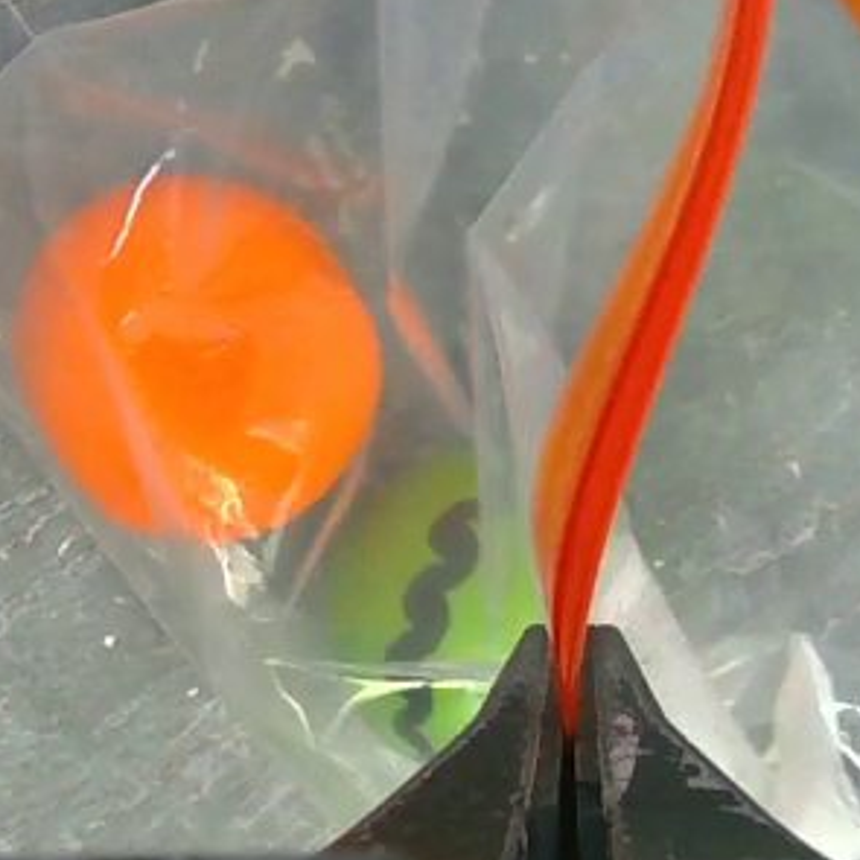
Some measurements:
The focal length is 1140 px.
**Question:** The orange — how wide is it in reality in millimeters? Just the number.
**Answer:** 85

